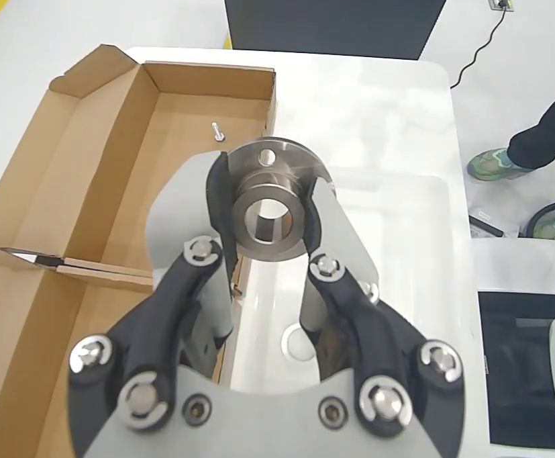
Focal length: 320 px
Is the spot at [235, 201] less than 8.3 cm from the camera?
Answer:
no
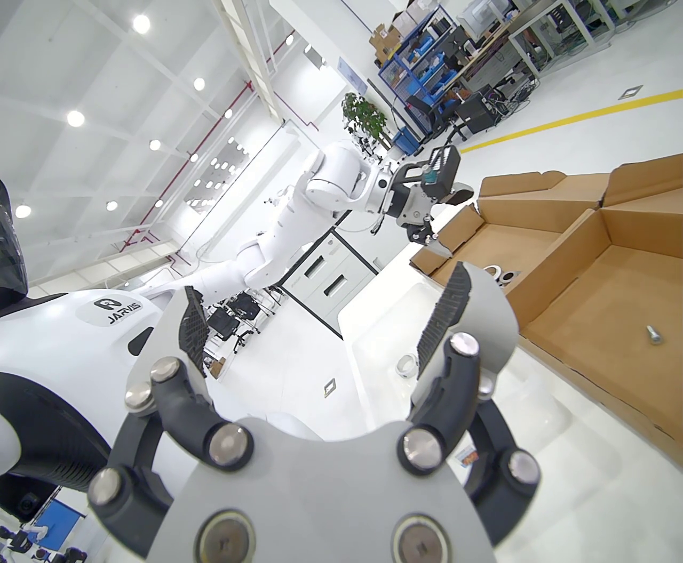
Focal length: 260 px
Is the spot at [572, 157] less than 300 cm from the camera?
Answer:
yes
